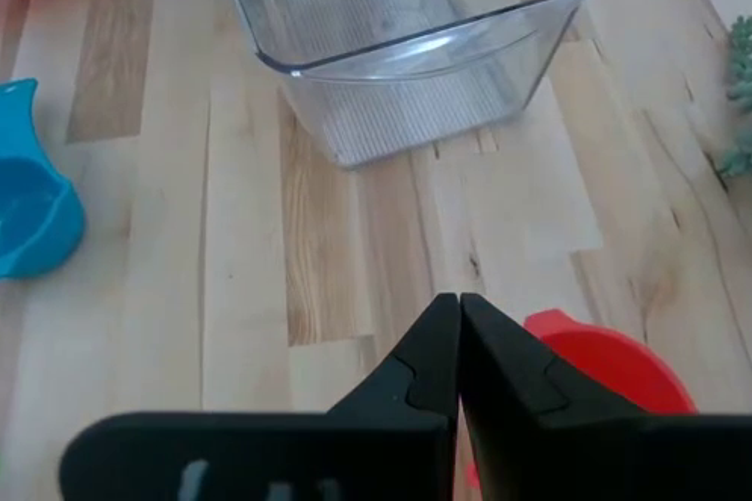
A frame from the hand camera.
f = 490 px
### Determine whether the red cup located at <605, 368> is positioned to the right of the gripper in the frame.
yes

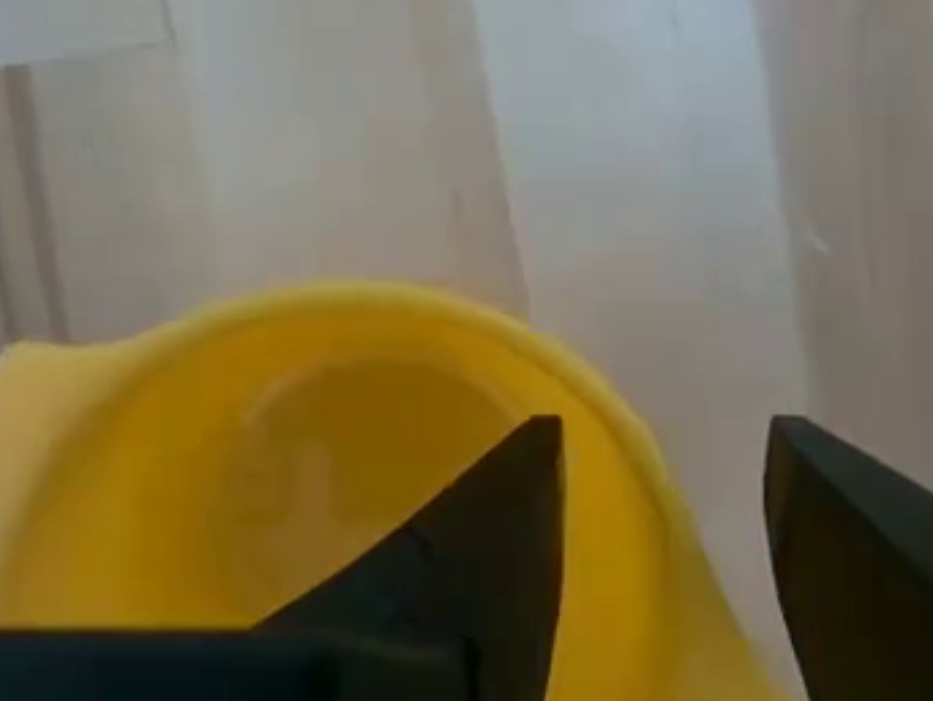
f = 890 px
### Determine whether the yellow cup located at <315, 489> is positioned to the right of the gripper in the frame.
no

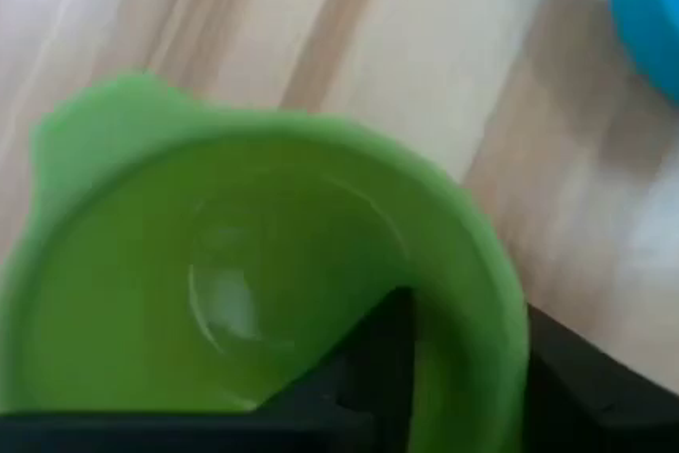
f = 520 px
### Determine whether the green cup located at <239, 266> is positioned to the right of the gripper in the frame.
no

